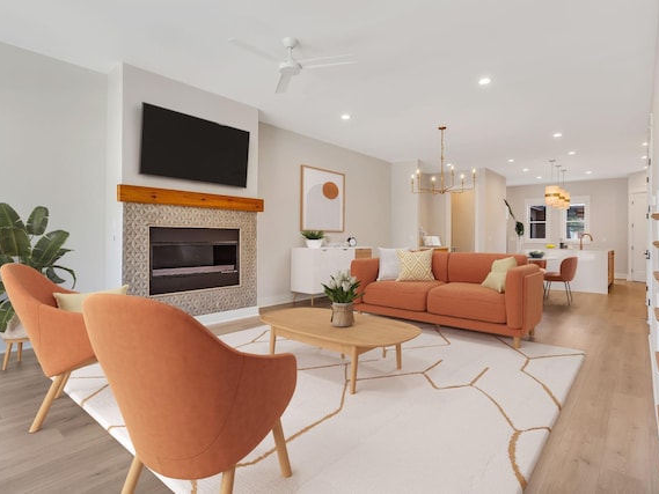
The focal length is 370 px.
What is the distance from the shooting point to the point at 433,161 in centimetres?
788

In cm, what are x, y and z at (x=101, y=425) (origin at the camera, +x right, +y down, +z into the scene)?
(-126, 99, 204)

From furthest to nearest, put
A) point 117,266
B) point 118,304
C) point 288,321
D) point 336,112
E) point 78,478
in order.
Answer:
1. point 336,112
2. point 117,266
3. point 288,321
4. point 78,478
5. point 118,304

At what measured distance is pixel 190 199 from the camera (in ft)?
13.8

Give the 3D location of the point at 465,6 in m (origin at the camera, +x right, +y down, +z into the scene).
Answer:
(1.02, -1.81, 2.76)

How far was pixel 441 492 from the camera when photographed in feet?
4.84

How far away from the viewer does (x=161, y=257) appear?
4.12 meters

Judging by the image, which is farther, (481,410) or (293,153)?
(293,153)

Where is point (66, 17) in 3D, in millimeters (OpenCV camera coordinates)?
(-2134, -1861, 2985)

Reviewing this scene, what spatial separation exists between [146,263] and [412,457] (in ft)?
10.8

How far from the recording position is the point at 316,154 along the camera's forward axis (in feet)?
20.9

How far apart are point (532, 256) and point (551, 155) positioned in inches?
87.3

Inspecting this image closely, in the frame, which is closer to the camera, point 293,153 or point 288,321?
point 288,321

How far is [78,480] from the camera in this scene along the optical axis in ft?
5.19

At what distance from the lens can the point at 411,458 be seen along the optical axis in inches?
67.1

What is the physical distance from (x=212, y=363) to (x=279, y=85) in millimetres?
3054

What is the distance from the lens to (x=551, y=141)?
633 cm

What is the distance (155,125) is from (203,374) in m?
3.57

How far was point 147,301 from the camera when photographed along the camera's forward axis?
103 centimetres

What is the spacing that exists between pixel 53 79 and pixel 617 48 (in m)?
5.36

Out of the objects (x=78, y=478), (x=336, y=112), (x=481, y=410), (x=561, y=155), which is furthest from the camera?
(x=561, y=155)

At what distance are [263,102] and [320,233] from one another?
7.46ft

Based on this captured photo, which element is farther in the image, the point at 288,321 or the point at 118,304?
the point at 288,321
